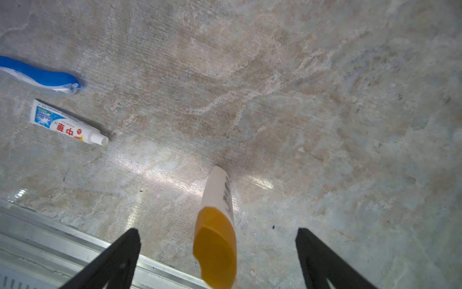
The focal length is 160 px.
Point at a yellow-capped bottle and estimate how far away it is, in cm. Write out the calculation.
Location: (214, 247)
Endpoints: (195, 227), (233, 227)
Apparent size = 233 - 195 = 38 px
Actual size ≈ 2.4 cm
Distance from the camera = focal length × actual size / apparent size = 160 × 2.4 / 38 = 10.1 cm
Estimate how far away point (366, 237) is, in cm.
21.9
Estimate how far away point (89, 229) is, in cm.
22.1
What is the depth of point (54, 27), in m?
0.19
